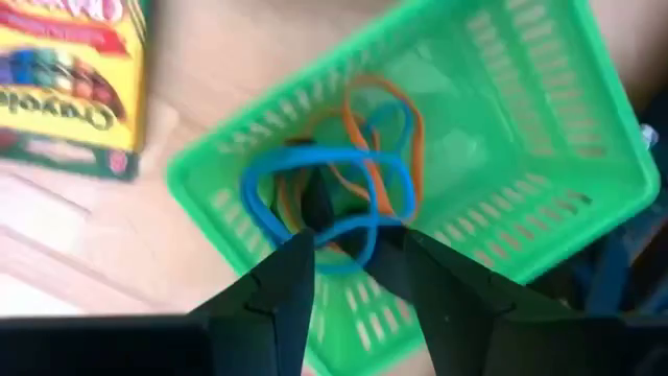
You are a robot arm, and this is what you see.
What's the camera's distance to the yellow-and-green crayon box at pixel (73, 73)? (in inches) No need to be exact. Say it as you would aloud. Answer: Six inches
What's the camera's distance to the green basket at pixel (491, 125)? (in inches) No need to be exact. Say it as you would aloud. Answer: Seven inches
What's the distance from my viewpoint to the spot at (297, 145)? (in inches) No need to be exact. Say it as you would aloud. Answer: Six inches
Estimate, in the real 3D scene, the distance from the yellow-and-green crayon box at pixel (73, 73) to the green basket at pixel (491, 125). (in inches) No need to be exact. Say it as you would aloud. Answer: Eight inches
How far apart, point to point, are the spot at (540, 197) and the spot at (355, 329)? (in inches) No need to be exact. Say it as you would aloud. Answer: Four inches
camera to the spot at (69, 69) distance pls
(in inches) No need to be exact. Say it as you would aloud. Answer: Six inches
